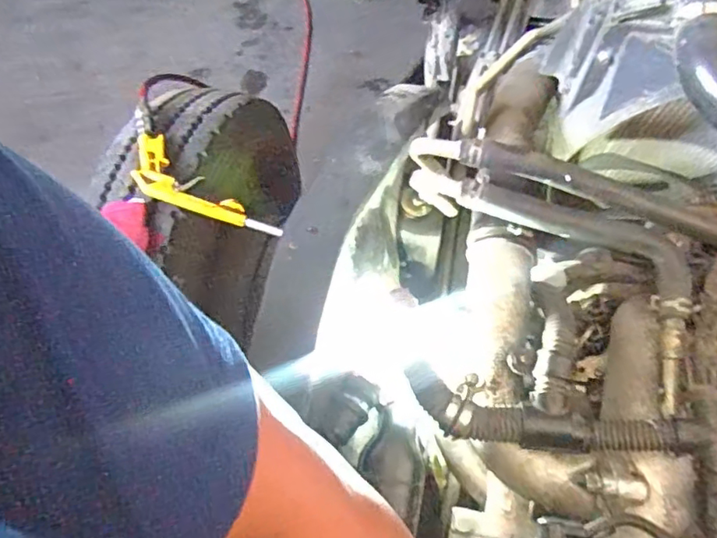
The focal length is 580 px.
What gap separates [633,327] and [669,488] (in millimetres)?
138

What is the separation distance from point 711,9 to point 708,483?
16.96 inches

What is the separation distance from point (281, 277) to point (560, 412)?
28.9cm

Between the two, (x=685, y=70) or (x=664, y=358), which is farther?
(x=685, y=70)

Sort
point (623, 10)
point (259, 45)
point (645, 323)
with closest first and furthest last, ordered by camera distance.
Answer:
point (645, 323)
point (623, 10)
point (259, 45)

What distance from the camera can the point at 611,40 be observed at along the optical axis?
64.7cm

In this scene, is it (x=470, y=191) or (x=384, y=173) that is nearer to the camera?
(x=470, y=191)

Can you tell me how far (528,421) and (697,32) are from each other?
0.407m

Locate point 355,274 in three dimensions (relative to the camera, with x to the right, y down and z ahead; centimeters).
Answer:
(-0.3, 0.5, 59.8)

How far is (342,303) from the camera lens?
600mm

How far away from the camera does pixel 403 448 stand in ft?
1.674

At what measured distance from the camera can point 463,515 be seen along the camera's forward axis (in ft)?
1.743

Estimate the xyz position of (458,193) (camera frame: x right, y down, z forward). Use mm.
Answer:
(92, -69, 529)

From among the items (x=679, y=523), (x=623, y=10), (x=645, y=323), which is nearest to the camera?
(x=679, y=523)

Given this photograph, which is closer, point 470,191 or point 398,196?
point 470,191

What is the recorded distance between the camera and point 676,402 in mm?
462

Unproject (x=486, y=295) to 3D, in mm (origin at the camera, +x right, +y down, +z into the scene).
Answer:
(136, 28, 611)

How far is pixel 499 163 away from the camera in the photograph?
0.539 meters

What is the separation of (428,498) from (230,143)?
1.803 feet

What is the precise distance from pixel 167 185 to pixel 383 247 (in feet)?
1.045

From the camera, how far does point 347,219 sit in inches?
23.26

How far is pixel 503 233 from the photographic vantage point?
1.847 ft

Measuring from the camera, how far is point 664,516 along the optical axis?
1.512ft
